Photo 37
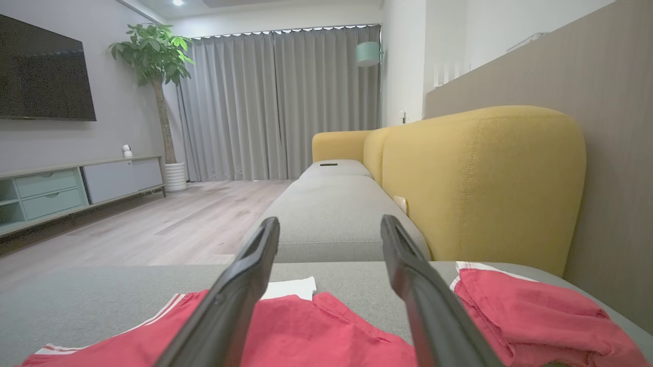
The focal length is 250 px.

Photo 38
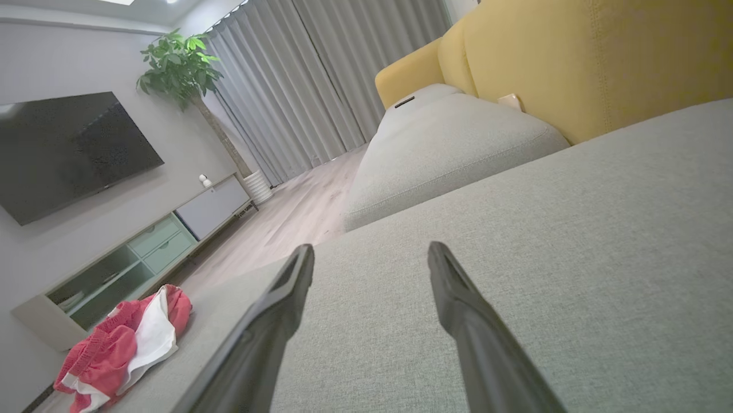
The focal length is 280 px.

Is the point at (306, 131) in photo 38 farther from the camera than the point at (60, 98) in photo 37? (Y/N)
Y.

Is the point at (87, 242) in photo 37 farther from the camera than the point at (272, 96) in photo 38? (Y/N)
N.

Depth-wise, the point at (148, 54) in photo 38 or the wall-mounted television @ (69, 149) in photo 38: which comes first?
wall-mounted television @ (69, 149) in photo 38

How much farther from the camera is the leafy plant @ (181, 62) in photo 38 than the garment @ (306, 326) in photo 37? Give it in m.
2.52

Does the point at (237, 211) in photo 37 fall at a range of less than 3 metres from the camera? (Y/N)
Y.

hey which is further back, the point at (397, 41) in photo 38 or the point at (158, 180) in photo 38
point at (397, 41) in photo 38

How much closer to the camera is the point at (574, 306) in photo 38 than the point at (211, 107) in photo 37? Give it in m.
3.58

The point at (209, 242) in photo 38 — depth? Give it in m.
2.99

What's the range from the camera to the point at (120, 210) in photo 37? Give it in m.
2.46

